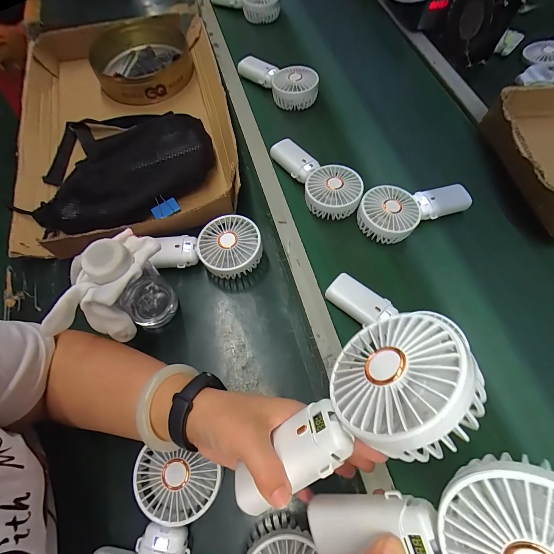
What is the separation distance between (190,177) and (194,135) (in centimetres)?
6.7

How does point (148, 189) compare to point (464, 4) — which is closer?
point (148, 189)

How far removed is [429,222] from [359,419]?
393 millimetres

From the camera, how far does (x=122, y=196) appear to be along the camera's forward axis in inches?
17.29

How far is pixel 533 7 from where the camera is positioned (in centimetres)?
77.1

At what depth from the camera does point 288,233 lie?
47.3 cm

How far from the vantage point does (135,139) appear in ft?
1.588

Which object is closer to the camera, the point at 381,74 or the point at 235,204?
the point at 235,204

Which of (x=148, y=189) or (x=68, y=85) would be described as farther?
(x=68, y=85)

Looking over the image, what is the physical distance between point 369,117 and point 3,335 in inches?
35.63

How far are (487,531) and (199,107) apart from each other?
2.144ft

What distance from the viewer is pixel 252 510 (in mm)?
209

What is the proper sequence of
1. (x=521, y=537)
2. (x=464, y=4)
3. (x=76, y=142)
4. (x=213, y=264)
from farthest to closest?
(x=464, y=4) > (x=76, y=142) > (x=213, y=264) > (x=521, y=537)

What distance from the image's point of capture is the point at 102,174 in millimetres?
449

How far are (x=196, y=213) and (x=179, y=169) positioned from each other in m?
0.093

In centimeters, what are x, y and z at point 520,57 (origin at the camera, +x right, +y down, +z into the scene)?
(53.4, -48.2, 70.4)

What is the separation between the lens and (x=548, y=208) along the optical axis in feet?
1.536

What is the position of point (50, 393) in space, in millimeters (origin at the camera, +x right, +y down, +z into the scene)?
(-217, 111, 278)

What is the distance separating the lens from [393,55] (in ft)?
2.260

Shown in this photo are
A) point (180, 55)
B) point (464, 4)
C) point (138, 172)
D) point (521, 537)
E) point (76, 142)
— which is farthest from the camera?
point (464, 4)

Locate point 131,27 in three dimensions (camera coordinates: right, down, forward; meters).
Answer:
(-0.270, -0.460, 0.568)

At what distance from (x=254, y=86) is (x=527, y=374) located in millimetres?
685

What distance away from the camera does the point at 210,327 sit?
1.337 ft
